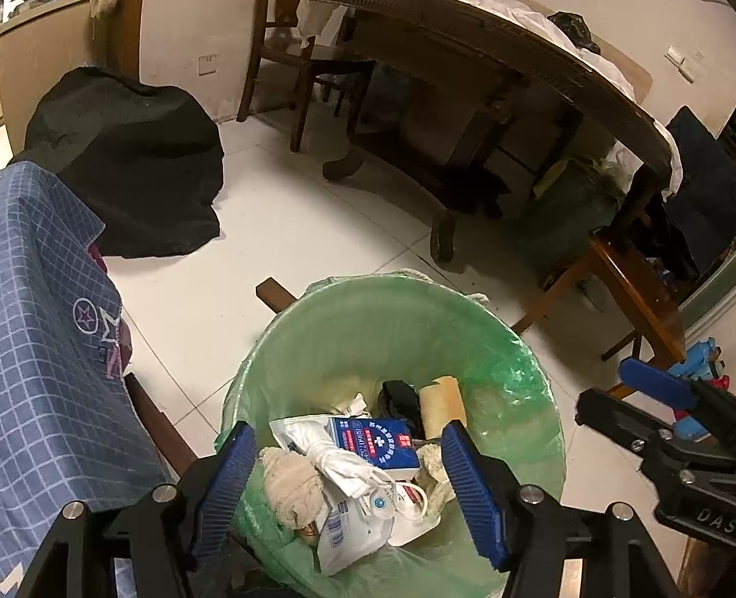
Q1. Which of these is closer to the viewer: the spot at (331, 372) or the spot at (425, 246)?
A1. The spot at (331, 372)

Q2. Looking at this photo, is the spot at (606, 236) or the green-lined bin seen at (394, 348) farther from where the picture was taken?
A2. The spot at (606, 236)

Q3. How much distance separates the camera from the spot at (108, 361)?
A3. 27.0 cm

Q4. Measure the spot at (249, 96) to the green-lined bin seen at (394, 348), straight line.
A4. 148.0 cm

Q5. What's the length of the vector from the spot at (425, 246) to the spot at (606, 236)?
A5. 56.8 cm

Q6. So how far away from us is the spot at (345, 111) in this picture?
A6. 159.1 cm

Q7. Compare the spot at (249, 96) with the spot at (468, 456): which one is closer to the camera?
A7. The spot at (468, 456)

